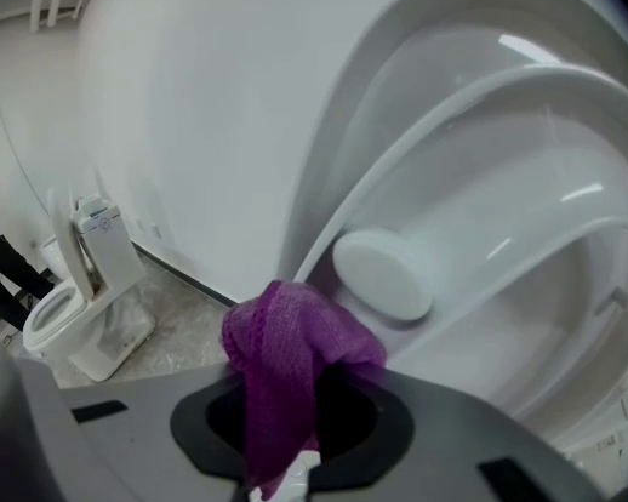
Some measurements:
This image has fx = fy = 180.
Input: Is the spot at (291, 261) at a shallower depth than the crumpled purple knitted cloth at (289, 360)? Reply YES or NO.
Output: NO
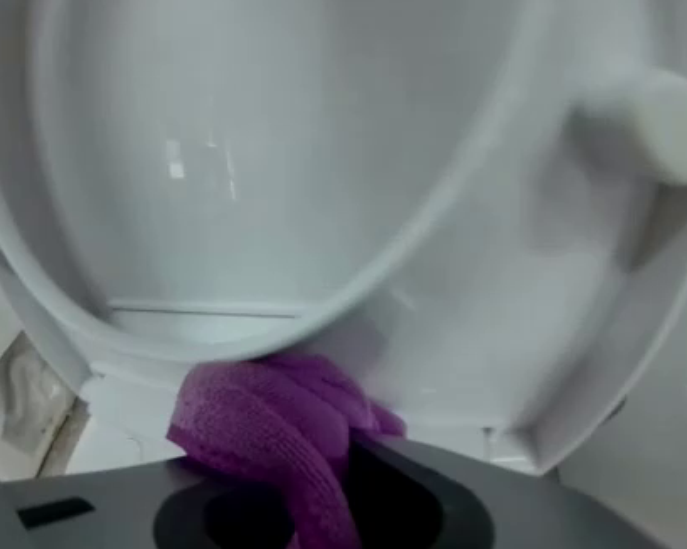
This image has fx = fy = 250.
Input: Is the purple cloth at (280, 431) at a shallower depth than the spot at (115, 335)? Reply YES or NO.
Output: YES
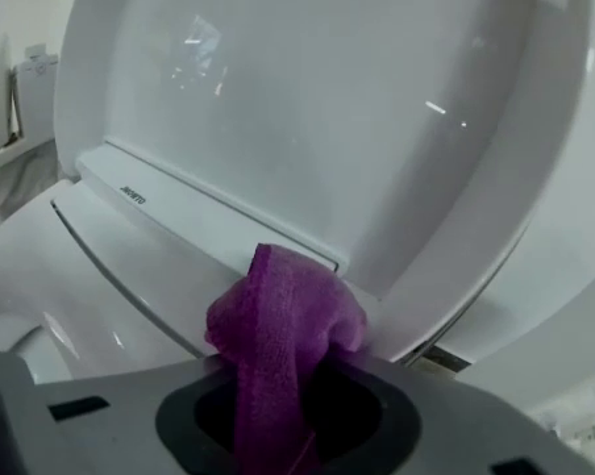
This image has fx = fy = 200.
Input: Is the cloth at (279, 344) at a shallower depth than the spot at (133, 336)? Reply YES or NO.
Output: YES
